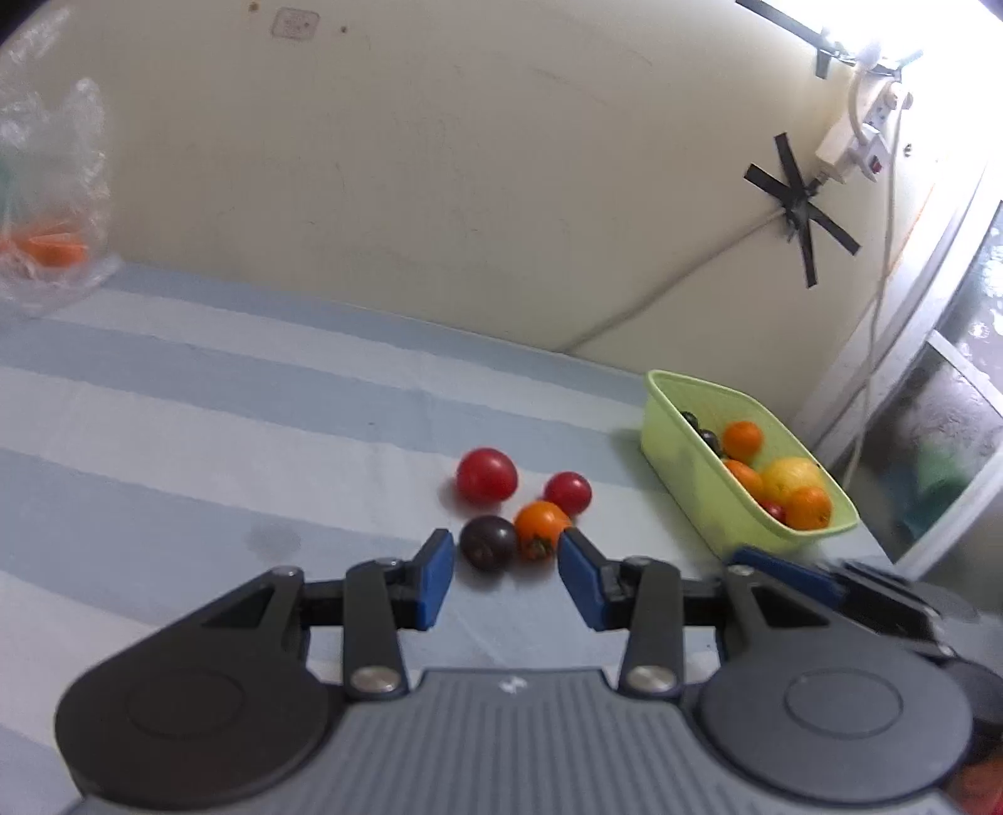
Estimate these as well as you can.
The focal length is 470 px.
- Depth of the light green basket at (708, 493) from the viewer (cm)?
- 27.3 centimeters
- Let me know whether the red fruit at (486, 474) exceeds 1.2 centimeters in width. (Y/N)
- Y
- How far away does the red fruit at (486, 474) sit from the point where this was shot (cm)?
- 21.9 centimeters
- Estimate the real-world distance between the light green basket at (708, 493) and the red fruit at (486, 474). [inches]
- 5.8 inches
